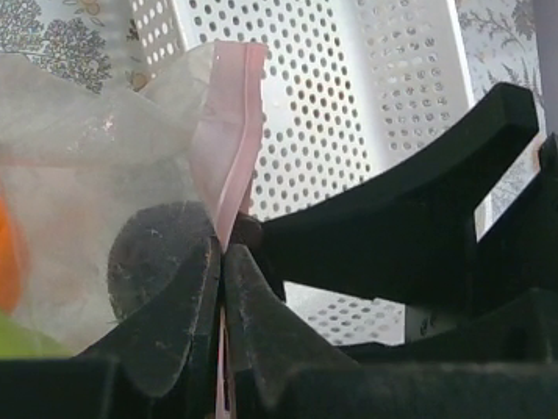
Estimate depth: the point at (x=536, y=324). Give it in mm. Just the number. Answer: 135
Give me the difference in range between the point at (x=549, y=100) and the point at (x=230, y=103), the first being farther. Give it in mm. Just the number. Answer: 587
Let me know the depth of the point at (x=243, y=99). Give it in mm. Just the number. Answer: 184
Quick check: how far is the point at (x=549, y=100) from the point at (x=536, y=324)? Give it in mm. Just the number. Answer: 711
